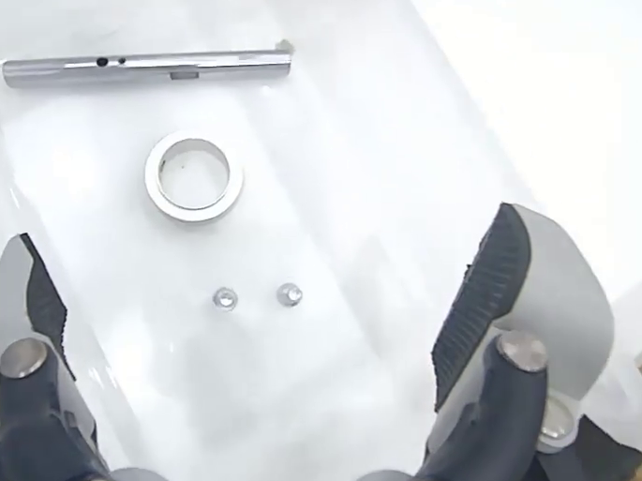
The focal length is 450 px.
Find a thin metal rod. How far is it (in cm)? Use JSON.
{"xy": [48, 72], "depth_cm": 24.0}
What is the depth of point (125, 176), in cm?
24.1
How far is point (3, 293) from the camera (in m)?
0.095
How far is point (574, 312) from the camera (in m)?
0.079
